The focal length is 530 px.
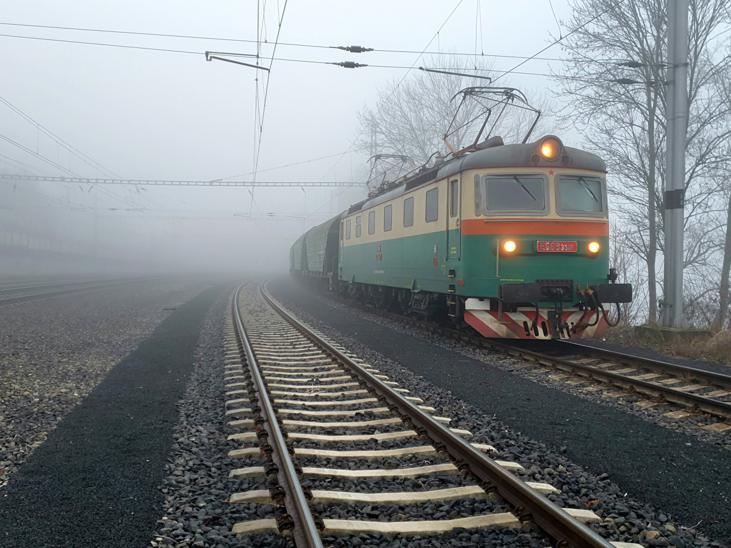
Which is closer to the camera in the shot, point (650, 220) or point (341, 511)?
point (341, 511)

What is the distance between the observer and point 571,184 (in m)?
8.56

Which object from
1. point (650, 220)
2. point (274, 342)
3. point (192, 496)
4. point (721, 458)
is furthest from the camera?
point (650, 220)

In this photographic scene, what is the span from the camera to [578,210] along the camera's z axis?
8.52 metres

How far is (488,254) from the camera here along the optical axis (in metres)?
8.30

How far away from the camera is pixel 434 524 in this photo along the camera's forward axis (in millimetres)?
2896

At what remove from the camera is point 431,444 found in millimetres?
4180

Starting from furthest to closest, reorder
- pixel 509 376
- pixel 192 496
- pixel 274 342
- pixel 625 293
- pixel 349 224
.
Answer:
pixel 349 224
pixel 274 342
pixel 625 293
pixel 509 376
pixel 192 496

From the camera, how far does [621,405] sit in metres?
5.52

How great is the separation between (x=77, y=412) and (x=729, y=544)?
5.28m

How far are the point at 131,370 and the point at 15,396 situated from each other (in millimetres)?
1591

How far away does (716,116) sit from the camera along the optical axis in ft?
42.7

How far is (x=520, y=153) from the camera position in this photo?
8492 millimetres

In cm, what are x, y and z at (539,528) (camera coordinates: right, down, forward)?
(92, 135, 282)

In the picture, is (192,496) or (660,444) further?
(660,444)

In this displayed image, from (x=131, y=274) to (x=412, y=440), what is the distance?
5194 cm

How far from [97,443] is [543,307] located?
6.40 meters

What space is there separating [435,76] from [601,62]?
12442 mm

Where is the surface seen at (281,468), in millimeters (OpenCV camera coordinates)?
(-565, 1308, 3574)

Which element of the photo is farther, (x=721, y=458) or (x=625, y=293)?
(x=625, y=293)

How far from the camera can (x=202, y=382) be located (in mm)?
6613

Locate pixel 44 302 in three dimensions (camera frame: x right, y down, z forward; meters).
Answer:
(-10.15, 0.89, 16.83)

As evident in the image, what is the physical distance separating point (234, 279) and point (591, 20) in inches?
1385
